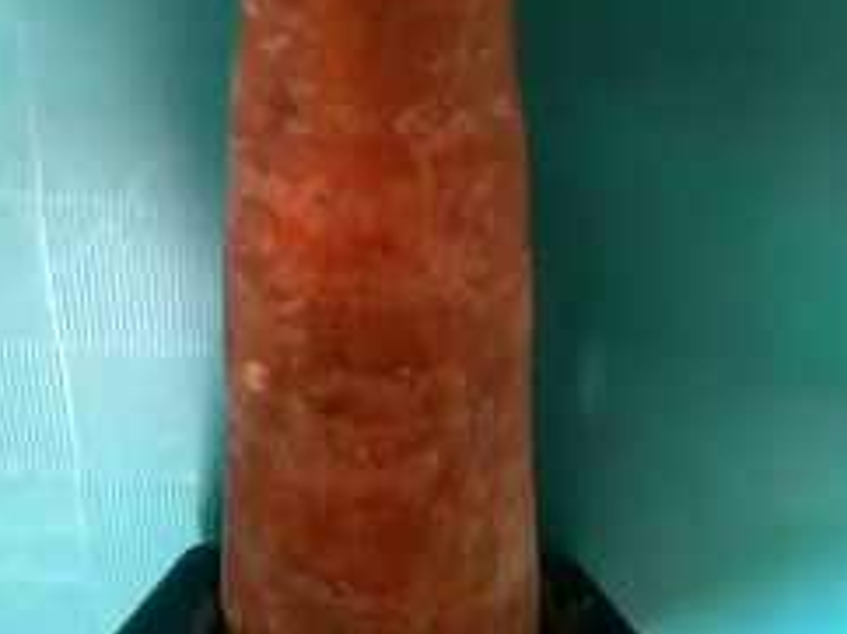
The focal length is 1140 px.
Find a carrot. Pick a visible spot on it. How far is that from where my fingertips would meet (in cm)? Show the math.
Where the fingertips would meet: pixel (373, 608), depth ≈ 9.5 cm
Carrot: pixel (376, 180), depth ≈ 6.4 cm
Forward = object depth - fingertip depth = 6.4 - 9.5 = -3.1 cm
Right of the fingertips ≈ 0.0 cm
Down from the fingertips ≈ -3.5 cm
Distance = √(forward² + right² + down²) = √((-3.1)² + 0.0² + (-3.5)²) = 4.7 cm
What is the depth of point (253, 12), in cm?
6.5
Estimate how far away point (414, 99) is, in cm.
6.3
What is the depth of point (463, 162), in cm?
6.5
